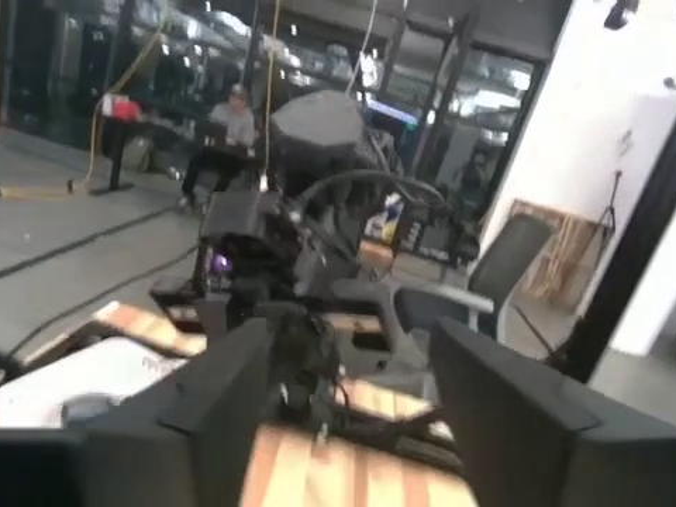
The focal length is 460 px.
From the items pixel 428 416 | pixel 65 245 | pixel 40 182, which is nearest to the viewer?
pixel 428 416

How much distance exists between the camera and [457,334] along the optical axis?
0.315 ft

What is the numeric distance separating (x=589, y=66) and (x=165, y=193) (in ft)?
13.734

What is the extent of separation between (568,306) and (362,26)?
3368 millimetres

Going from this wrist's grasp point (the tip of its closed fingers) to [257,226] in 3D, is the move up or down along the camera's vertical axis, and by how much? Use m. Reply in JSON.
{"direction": "up", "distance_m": 0.037}

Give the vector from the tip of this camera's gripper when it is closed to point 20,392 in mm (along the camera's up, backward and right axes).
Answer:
(-135, -375, -359)

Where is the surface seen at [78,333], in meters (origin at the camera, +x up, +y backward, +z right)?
(-0.129, -0.716, -0.423)

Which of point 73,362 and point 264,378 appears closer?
point 264,378

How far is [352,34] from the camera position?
4.322 meters

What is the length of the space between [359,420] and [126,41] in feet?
16.021

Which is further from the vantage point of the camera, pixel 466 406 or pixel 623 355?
pixel 623 355

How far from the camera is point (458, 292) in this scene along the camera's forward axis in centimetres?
207.3

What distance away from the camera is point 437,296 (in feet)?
7.237

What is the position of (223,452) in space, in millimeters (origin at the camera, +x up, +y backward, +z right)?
(-30, -68, -18)

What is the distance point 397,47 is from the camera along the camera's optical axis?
4.329 meters

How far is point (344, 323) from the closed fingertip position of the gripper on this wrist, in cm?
20.0

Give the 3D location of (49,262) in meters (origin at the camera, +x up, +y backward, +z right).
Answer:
(-0.056, -2.689, -1.767)

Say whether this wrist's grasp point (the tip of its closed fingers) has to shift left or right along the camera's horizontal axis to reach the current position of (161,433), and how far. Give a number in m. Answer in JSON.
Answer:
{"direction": "left", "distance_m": 0.026}

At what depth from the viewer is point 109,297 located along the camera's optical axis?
8.232ft

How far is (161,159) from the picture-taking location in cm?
456.2

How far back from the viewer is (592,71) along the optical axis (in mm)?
4178

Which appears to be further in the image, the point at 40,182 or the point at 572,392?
the point at 40,182

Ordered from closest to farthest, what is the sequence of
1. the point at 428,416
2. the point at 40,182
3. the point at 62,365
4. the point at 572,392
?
the point at 572,392, the point at 62,365, the point at 428,416, the point at 40,182

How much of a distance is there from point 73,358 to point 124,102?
13.505 feet

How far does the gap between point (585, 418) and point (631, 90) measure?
5.021 meters

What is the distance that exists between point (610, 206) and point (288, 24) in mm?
3486

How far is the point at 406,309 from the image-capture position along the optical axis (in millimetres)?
2255
